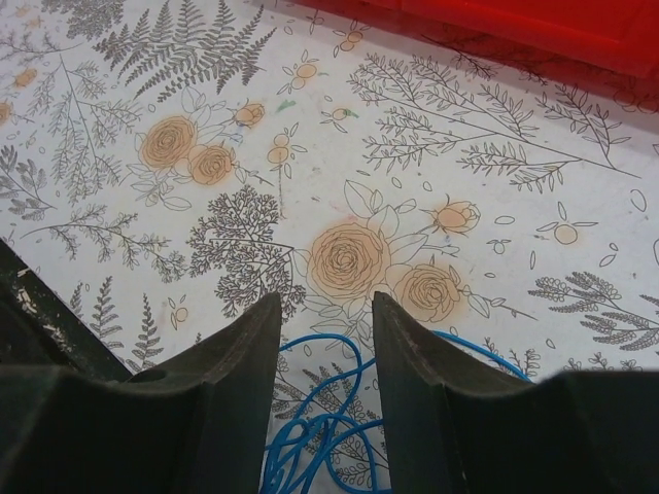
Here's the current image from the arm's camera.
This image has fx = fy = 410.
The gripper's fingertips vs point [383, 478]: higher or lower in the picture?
higher
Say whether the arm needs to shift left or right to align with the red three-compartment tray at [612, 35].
right
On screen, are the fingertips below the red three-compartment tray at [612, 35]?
yes
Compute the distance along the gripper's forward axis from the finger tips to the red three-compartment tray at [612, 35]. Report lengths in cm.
9
